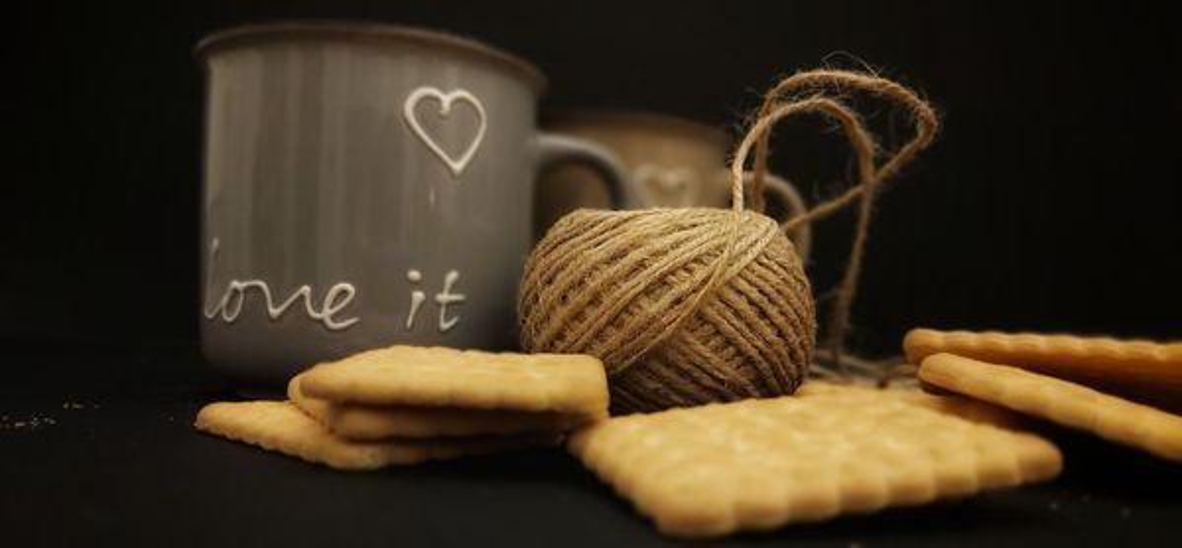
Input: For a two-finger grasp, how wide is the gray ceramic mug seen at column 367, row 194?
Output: 8.5 centimeters, roughly.
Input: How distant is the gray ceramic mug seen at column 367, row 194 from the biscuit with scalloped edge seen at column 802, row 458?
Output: Around 13.0 centimeters, point to point.
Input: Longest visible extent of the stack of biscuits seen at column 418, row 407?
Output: Somewhere around 7.8 centimeters.
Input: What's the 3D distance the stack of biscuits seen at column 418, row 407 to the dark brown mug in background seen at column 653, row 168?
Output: I get 15.8 centimeters.
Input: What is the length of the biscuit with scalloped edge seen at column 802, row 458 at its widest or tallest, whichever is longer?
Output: Approximately 8.3 centimeters.
